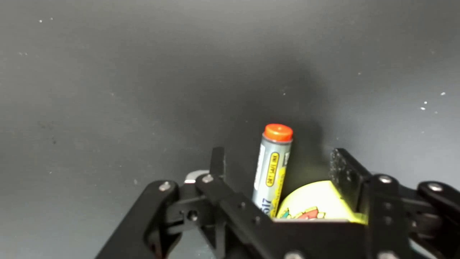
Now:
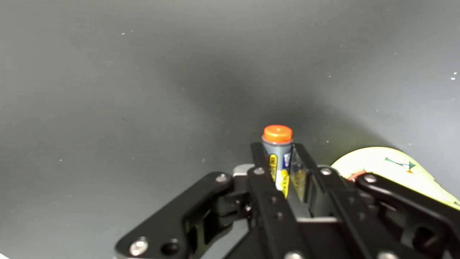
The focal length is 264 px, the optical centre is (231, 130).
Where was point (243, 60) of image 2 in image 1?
[184, 67]
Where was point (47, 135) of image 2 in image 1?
out of view
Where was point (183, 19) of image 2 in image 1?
[113, 12]
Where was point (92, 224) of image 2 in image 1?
[1, 247]
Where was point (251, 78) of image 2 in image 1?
[192, 90]
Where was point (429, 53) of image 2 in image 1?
[395, 80]
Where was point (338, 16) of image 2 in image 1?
[294, 27]
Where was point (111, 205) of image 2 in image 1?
[24, 226]
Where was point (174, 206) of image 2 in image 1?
on the gripper
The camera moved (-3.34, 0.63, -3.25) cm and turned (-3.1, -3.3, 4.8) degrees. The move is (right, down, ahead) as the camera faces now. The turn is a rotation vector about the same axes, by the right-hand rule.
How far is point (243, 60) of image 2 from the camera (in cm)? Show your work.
In image 1: (184, 67)
Lens distortion: small
Without the rotation = (184, 67) rotated by (3.1, 3.3, -4.8) degrees = (193, 56)
Disparity in x = 193 - 243 = -50 px
Pixels from centre = 193 - 231 = -38 px
Depth = (focal length × move right - pixels from centre × move ahead) / disparity = (264 × (-3.34) - (-38) × (-3.25)) / (-50) = (-881.76 - 123.5) / (-50) = -1005.26 / (-50) = 20.1 cm
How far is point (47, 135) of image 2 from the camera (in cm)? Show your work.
In image 1: out of view, so can't triangulate
Depth by eye ≈ 24.8 cm
